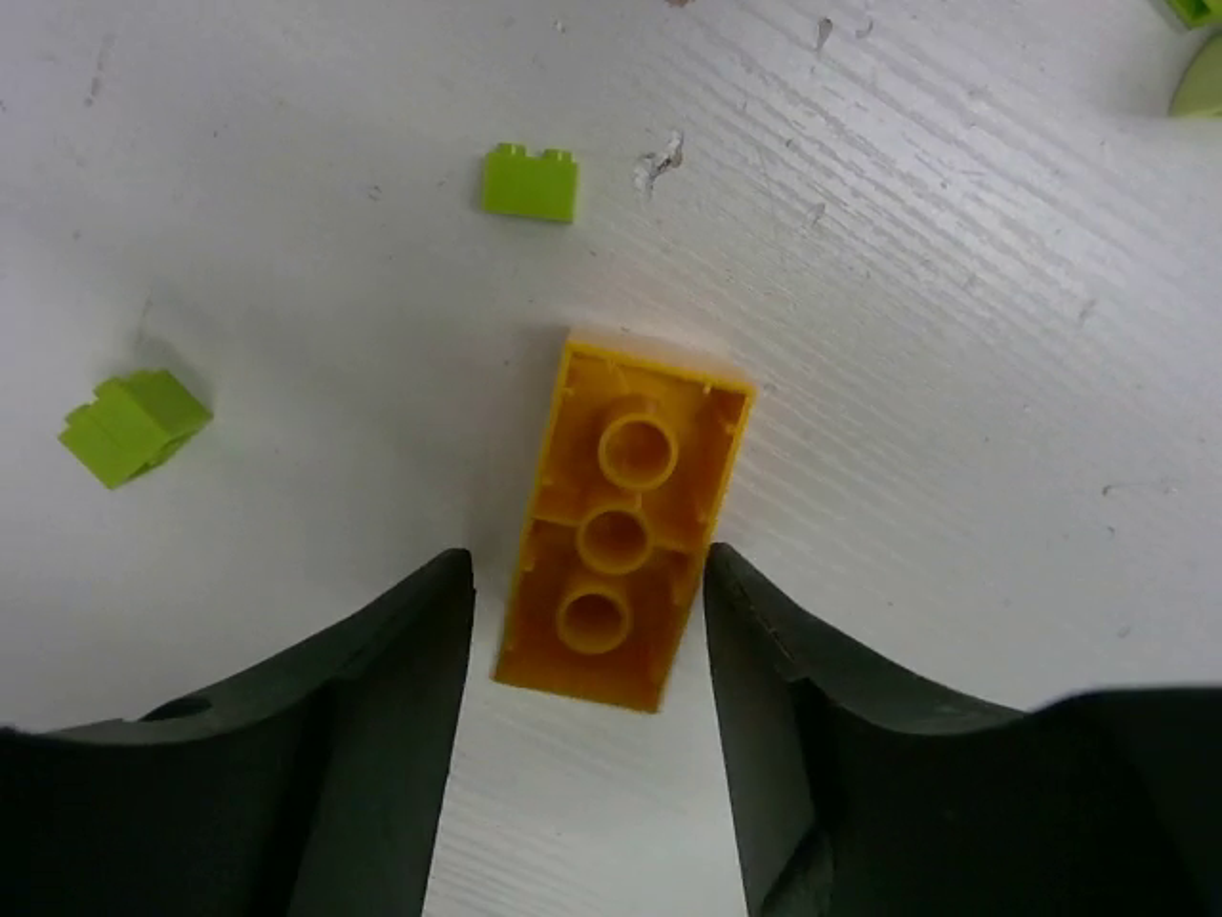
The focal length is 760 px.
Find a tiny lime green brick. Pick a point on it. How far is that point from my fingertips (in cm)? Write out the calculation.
Where the fingertips would meet: pixel (588, 561), depth ~ 14.9 cm
Tiny lime green brick: pixel (142, 419), depth ~ 13.2 cm
Ahead = object depth - fingertip depth = 13.2 - 14.9 = -1.7 cm
Right of the fingertips ~ -7.8 cm
Down from the fingertips ~ -2.7 cm
Straight-line distance = sqrt(ahead**2 + right**2 + down**2) = sqrt((-1.7)**2 + (-7.8)**2 + (-2.7)**2) = 8.4 cm
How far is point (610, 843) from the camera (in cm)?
17.7
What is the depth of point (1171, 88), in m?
0.128
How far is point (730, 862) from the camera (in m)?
0.178
